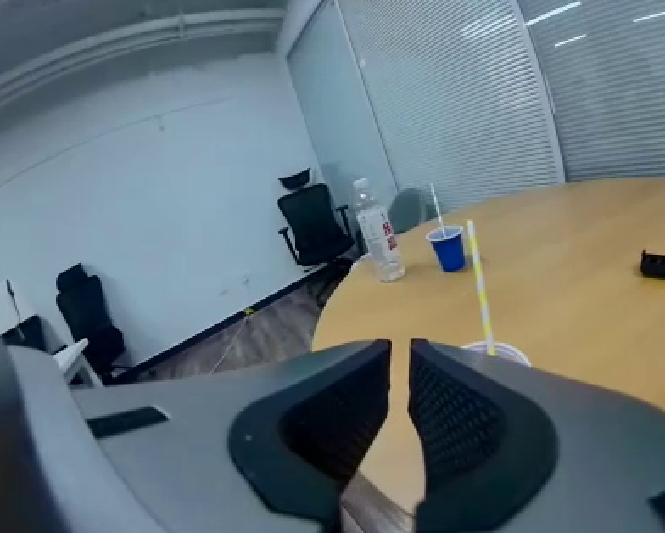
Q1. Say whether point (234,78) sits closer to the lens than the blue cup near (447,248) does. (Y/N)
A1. N

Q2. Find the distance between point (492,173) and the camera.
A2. It's about 100.5cm away.

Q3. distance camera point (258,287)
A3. The camera is 280.6cm from point (258,287).

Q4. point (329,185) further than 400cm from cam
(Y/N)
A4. N

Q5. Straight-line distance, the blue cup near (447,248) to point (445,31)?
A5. ~115.3cm

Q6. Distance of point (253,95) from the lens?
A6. 238.9cm or so.

